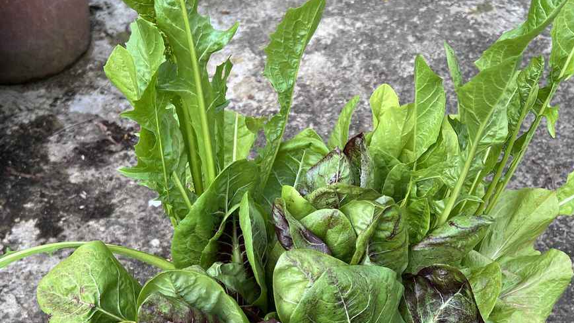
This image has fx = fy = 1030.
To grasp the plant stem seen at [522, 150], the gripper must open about 0.7 cm.
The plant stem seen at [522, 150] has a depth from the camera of 104.0 cm.
